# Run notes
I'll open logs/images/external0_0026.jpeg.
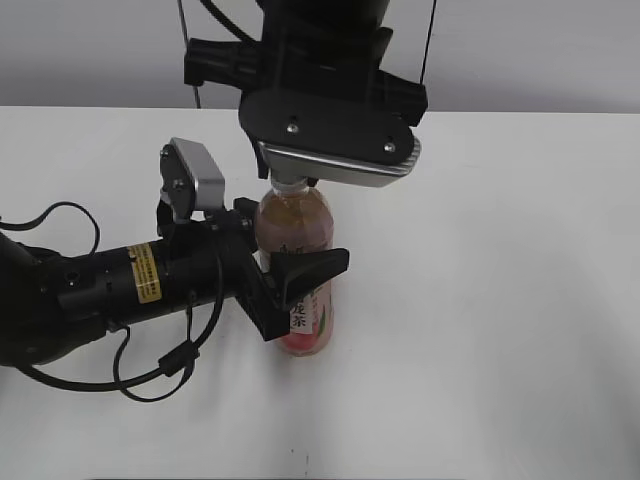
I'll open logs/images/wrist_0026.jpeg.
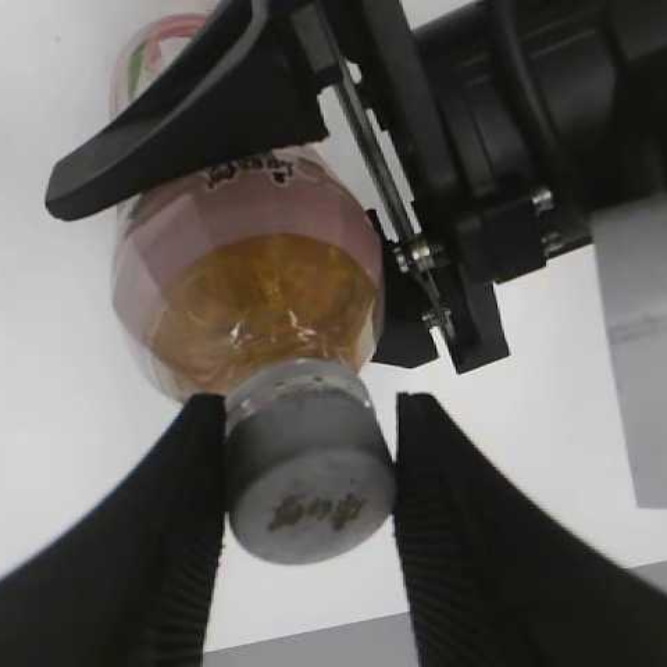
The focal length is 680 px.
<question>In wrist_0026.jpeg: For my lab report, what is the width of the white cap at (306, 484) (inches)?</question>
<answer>1.1</answer>
